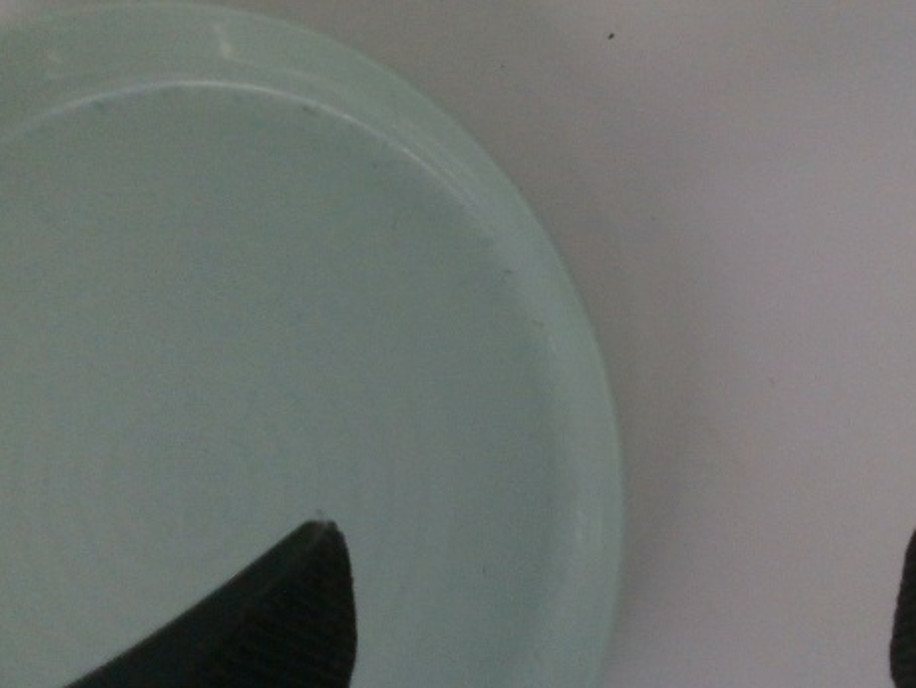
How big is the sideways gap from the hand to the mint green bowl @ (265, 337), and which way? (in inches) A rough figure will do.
left 3
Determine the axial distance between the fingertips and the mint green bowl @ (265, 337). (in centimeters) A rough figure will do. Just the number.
8
